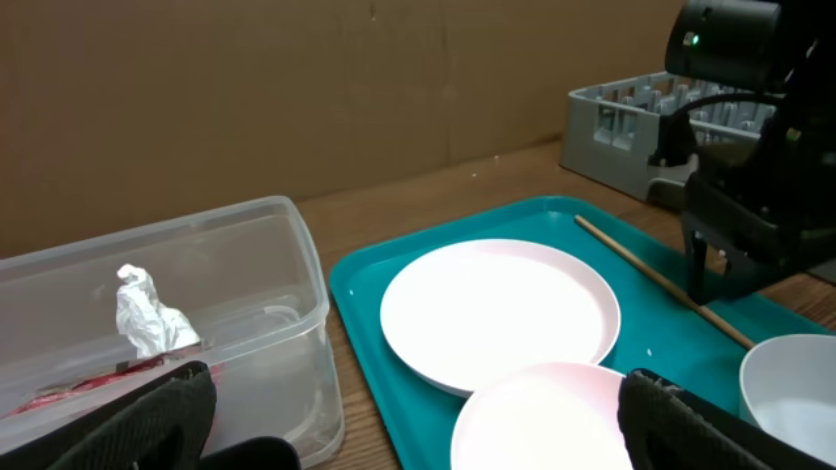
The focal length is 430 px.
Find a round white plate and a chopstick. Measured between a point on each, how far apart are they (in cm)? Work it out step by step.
Round white plate: pixel (498, 306), depth ≈ 36.0 cm
Chopstick: pixel (662, 281), depth ≈ 36.7 cm
Gap across the image ≈ 14.6 cm
Depth gap = 36.7 − 36.0 = 0.7 cm
Distance = √(gap across the image² + depth gap²) = √(14.6² + 0.7²) = 14.6 cm
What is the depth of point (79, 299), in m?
0.330
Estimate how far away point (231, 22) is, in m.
0.485
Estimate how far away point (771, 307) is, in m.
0.318
